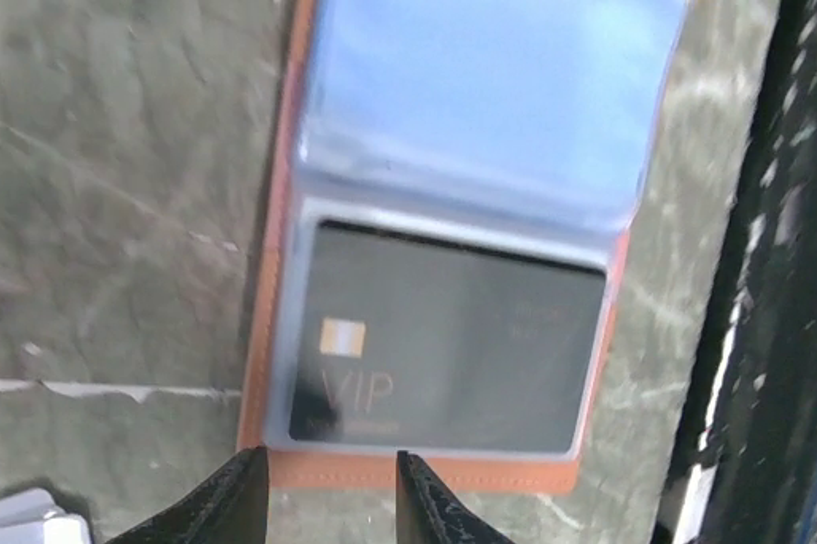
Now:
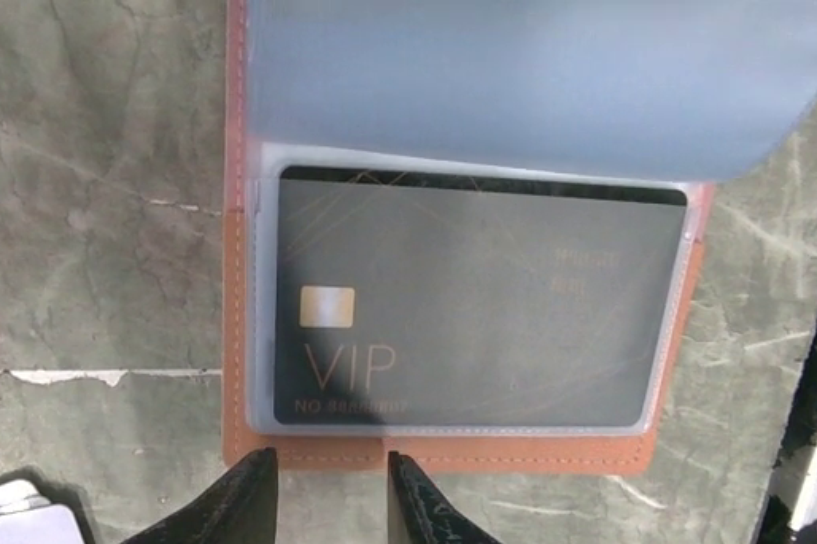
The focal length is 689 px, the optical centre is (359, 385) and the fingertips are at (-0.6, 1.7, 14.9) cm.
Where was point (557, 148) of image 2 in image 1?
[523, 225]
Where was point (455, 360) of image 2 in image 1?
[437, 390]
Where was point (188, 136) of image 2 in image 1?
[236, 186]
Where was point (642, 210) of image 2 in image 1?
[576, 279]
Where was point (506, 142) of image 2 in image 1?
[487, 216]
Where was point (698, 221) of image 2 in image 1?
[613, 291]
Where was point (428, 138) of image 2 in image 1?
[432, 207]
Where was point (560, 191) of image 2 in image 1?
[521, 259]
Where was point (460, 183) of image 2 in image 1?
[451, 246]
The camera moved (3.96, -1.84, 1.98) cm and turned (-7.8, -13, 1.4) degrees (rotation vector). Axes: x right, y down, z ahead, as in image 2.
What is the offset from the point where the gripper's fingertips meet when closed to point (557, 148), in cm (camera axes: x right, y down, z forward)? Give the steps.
Match in image 1: (523, 225)
Lens distortion: small
Corrected for the turn = (523, 225) rotated by (7.8, 13, -1.4) degrees = (707, 96)
Disparity in x = 707 − 557 = 150 px
Pixels from centre = 707 − 359 = 348 px
Depth = (focal length × move right − pixels from centre × move ahead) ÷ disparity = (689 × 3.96 − 348 × 1.98) ÷ 150 = (2728.44 − 689.04) ÷ 150 = 2039.4 ÷ 150 = 13.6 cm
Right of the camera = (x − centre x) × depth ÷ focal length = (557 − 359) × 13.6 ÷ 689 = 3.9 cm
Down from the camera = (y − centre y) × depth ÷ focal length = (148 − 385) × 13.6 ÷ 689 = -4.7 cm
From the fingertips = (right, down, depth) − fingertips = (3.9, -4.7, 13.6) − (-0.6, 1.7, 14.9) = (4.5, -6.4, -1.3) cm
If I closed now, would that point be between the fingertips? no
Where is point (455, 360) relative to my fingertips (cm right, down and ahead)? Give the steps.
Match in image 1: (437, 390)
Lens distortion: small
Corrected for the turn = (437, 390) rotated by (7.8, 13, -1.4) degrees = (603, 289)
Disparity in x = 603 − 455 = 148 px
Pixels from centre = 603 − 359 = 244 px
Depth = (focal length × move right − pixels from centre × move ahead) ÷ disparity = (689 × 3.96 − 244 × 1.98) ÷ 148 = (2728.44 − 483.12) ÷ 148 = 2245.32 ÷ 148 = 15.2 cm
Right of the camera = (x − centre x) × depth ÷ focal length = (455 − 359) × 15.2 ÷ 689 = 2.1 cm
Down from the camera = (y − centre y) × depth ÷ focal length = (360 − 385) × 15.2 ÷ 689 = -0.6 cm
From the fingertips = (right, down, depth) − fingertips = (2.1, -0.6, 15.2) − (-0.6, 1.7, 14.9) = (2.7, -2.3, 0.3) cm
If I closed now, would that point be between the fingertips? no
